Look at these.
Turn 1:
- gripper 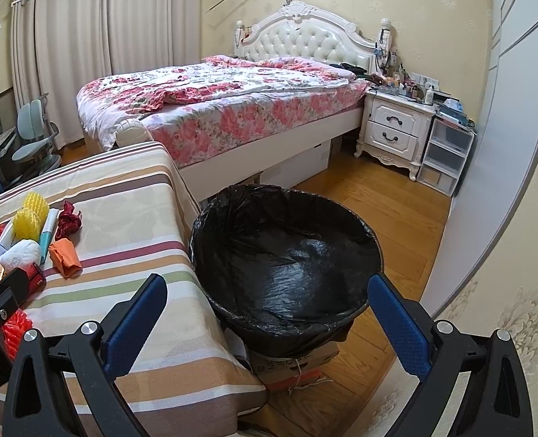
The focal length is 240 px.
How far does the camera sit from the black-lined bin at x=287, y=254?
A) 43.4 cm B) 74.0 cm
A
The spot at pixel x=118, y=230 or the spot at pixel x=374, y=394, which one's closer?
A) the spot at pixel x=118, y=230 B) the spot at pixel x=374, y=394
A
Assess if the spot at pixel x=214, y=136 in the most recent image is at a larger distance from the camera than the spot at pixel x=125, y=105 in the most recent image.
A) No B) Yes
B
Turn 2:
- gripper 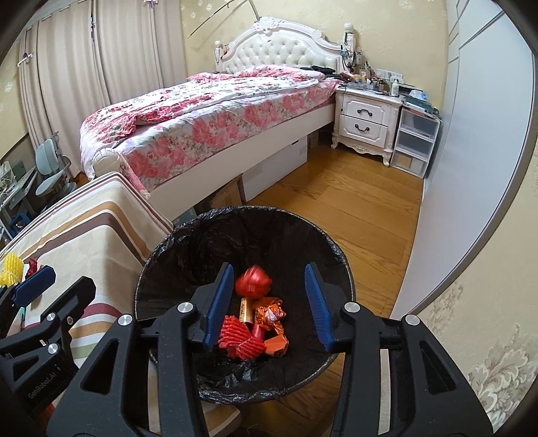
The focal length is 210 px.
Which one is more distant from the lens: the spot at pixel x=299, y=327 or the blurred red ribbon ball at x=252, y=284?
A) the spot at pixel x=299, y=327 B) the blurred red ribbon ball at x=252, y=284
B
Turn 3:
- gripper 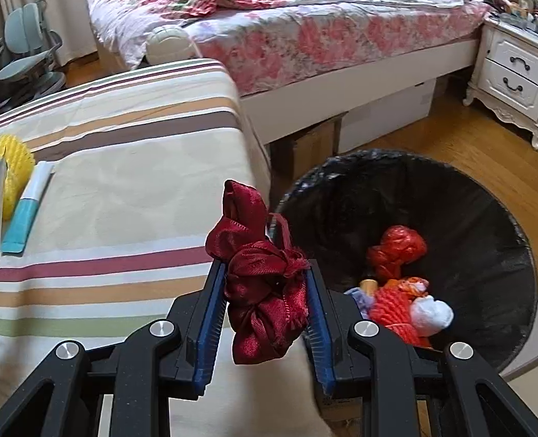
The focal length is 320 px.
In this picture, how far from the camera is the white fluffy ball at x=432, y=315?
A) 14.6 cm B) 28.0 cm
B
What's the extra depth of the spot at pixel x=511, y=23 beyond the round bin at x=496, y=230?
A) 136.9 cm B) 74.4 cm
B
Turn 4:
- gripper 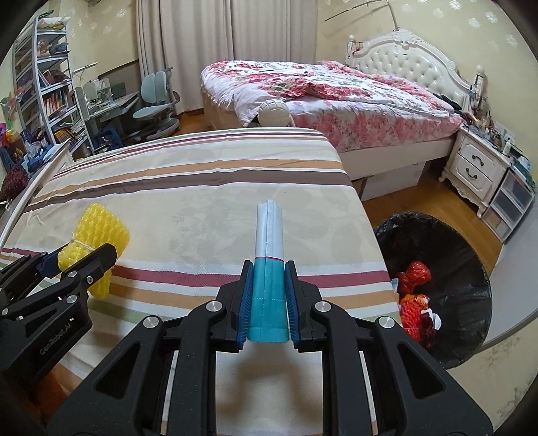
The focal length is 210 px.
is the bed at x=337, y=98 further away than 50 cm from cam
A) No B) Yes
B
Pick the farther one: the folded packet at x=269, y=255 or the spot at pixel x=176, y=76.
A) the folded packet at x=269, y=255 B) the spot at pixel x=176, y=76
B
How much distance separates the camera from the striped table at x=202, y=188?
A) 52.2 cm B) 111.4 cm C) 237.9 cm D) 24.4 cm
D
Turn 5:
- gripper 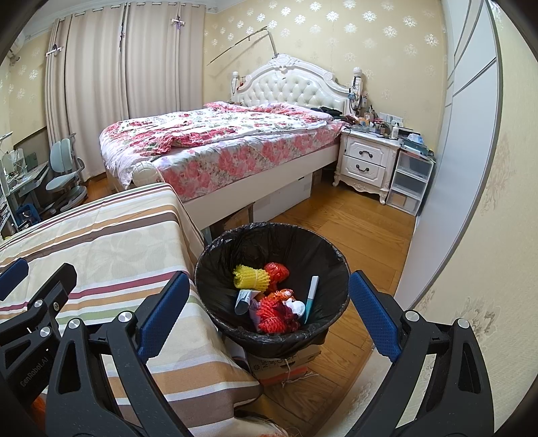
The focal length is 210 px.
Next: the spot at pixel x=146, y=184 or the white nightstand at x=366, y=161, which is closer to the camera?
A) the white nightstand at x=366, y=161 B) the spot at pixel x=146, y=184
B
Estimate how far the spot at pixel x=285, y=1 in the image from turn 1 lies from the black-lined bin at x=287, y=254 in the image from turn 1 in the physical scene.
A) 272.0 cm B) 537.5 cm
A
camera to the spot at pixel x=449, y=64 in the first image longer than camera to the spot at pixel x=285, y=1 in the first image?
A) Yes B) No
B
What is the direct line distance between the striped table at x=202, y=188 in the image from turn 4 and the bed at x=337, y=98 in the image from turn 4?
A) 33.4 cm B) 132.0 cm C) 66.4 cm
C
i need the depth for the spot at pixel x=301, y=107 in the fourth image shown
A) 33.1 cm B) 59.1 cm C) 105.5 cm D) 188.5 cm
B
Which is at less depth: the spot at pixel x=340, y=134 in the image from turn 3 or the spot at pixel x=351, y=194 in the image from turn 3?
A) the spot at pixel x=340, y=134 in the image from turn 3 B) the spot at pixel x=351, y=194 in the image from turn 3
B
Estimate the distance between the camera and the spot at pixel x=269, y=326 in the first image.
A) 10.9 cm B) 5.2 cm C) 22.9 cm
C
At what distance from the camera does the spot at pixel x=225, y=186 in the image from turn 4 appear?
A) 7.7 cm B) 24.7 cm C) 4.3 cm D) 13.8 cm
B
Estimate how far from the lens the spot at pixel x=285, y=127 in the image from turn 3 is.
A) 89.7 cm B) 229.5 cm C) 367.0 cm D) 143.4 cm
A
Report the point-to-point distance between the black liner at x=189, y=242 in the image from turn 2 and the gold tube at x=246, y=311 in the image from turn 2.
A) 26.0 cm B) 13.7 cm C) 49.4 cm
B
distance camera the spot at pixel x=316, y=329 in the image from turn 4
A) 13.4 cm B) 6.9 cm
B
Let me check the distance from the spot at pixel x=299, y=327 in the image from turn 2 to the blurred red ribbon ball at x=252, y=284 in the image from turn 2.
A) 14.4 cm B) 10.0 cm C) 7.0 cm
B
